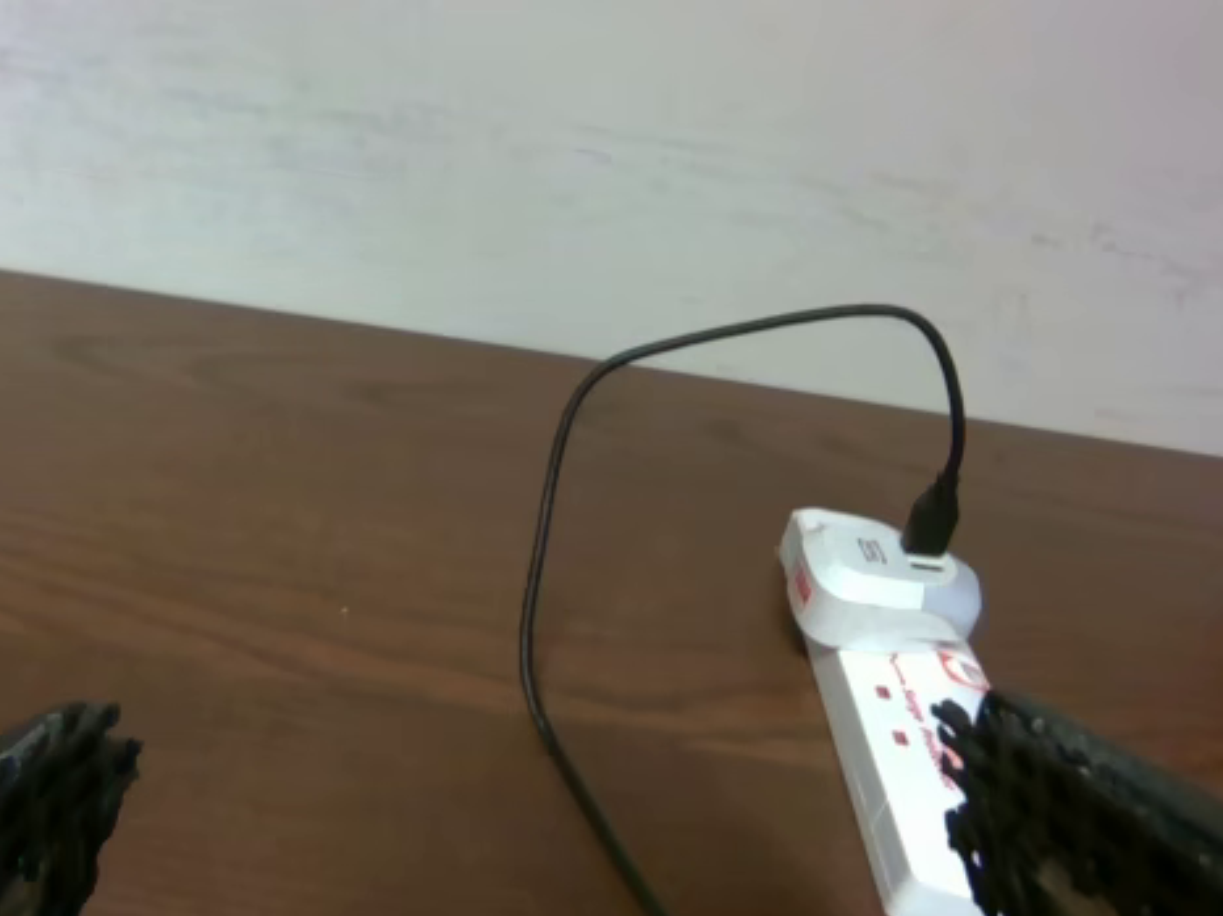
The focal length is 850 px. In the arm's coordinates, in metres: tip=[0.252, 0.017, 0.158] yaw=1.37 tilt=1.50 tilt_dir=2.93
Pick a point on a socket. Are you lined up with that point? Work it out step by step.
Socket: pixel (896, 765)
Going straight down, the gripper lands: below the image
Error right in the image ≈ 0.140 m
Error up in the image ≈ 0.138 m
Image right, in the arm's axes = (cos(yaw), sin(yaw)) = (cos(1.37), sin(1.37)) = (0.199, 0.980)
Image up, in the arm's axes = (-sin(yaw), cos(yaw)) = (-0.980, 0.199)
Move = error right × image right + error up × image up = 0.140 × (0.199, 0.980) + 0.138 × (-0.980, 0.199) = (-0.107, 0.165) m
Goal = tip + move = (0.252, 0.017) + (-0.107, 0.165) = (0.145, 0.182) m
Length of the move = √((-0.107)² + 0.165²) = 0.197 m
Lined up (within 0.02 m)? 0.197 ≥ 0.02, so no
